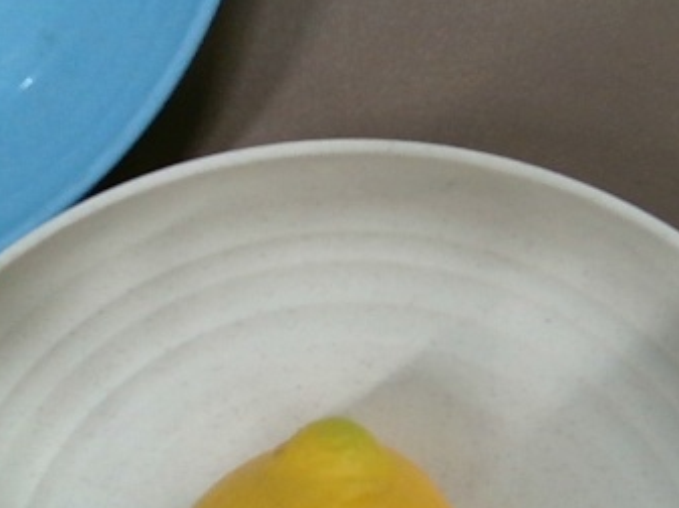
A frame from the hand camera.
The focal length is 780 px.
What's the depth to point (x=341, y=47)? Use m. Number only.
0.167

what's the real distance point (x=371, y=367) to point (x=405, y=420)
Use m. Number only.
0.013

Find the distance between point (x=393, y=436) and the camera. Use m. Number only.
0.159

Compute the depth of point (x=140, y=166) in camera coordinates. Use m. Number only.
0.168

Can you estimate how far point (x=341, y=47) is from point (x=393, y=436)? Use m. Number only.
0.082

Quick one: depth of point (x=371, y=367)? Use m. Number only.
0.158

